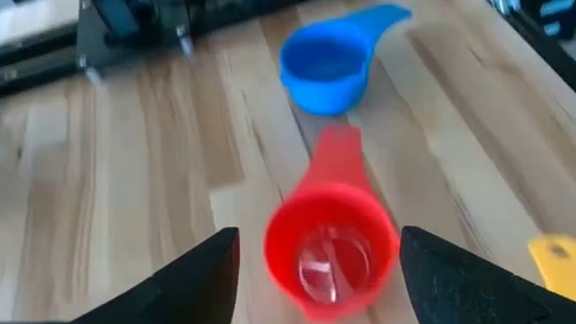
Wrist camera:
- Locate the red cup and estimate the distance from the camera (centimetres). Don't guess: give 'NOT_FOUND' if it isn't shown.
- (331, 253), 26.9 cm
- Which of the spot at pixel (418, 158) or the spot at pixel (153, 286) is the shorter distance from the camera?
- The spot at pixel (153, 286).
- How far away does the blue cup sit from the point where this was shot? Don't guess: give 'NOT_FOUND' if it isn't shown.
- 35.4 cm.
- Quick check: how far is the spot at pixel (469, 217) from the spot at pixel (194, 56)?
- 31.7 cm.
